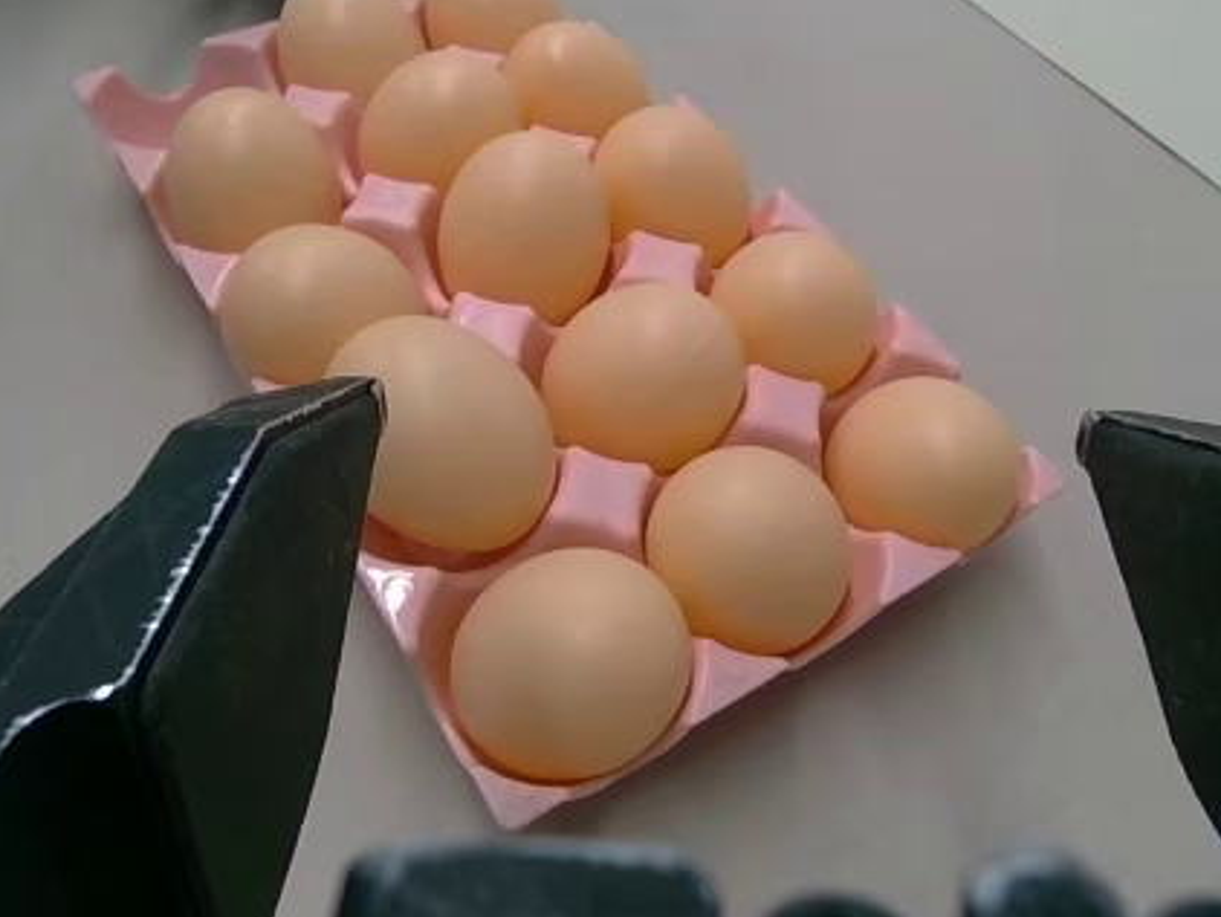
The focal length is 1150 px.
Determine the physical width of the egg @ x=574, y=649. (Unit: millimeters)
~42 millimeters
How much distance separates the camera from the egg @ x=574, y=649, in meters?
~0.190 meters
